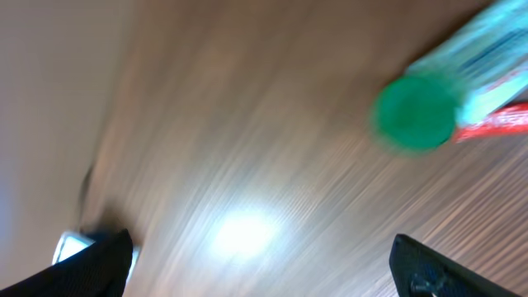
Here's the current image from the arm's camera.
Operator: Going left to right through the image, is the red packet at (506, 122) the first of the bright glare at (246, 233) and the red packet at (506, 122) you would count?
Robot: no
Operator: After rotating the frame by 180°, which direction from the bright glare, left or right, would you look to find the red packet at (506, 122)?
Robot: left
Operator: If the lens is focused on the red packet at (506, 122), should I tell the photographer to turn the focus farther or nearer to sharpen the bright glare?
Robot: farther
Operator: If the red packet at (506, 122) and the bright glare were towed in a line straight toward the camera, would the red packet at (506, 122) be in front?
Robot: yes
